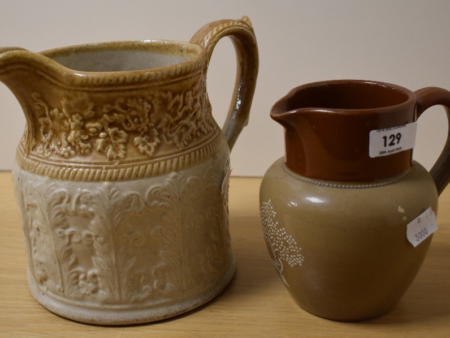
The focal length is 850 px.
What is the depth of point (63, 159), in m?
0.60
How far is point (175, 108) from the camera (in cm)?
60.9
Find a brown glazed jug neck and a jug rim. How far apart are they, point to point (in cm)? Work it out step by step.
Brown glazed jug neck: pixel (342, 128), depth ≈ 56.9 cm
Jug rim: pixel (100, 77), depth ≈ 57.5 cm
Offset across the image ≈ 16.7 cm
Depth offset = 57.5 - 56.9 = 0.6 cm
Total distance = √(offset across the image² + depth offset²) = √(16.7² + 0.6²) = 16.7 cm
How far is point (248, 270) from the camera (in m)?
0.70
